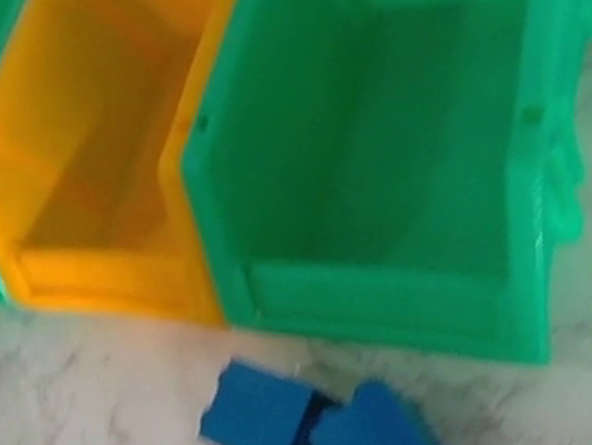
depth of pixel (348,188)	310 mm
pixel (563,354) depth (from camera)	235 mm
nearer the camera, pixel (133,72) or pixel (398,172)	pixel (398,172)
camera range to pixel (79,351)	350 mm
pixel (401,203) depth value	293 mm
